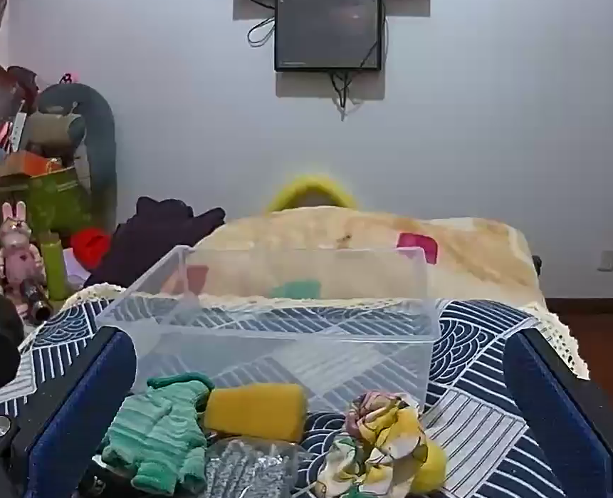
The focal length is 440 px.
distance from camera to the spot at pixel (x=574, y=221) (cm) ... 156.3
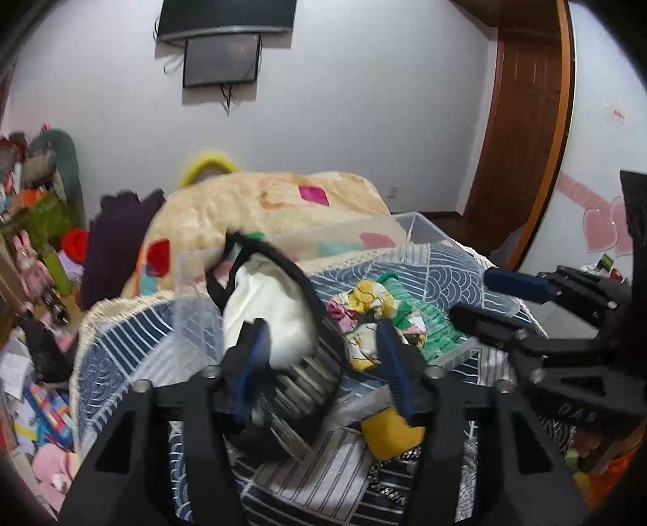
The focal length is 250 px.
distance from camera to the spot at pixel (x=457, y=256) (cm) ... 23.1
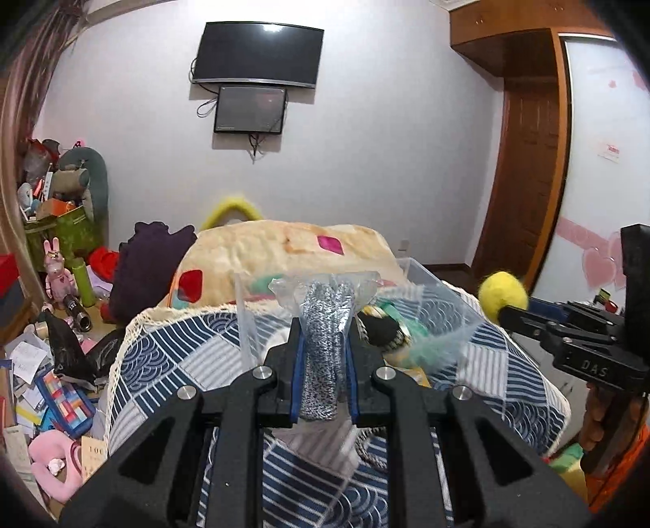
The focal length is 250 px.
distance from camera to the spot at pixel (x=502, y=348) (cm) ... 27.2
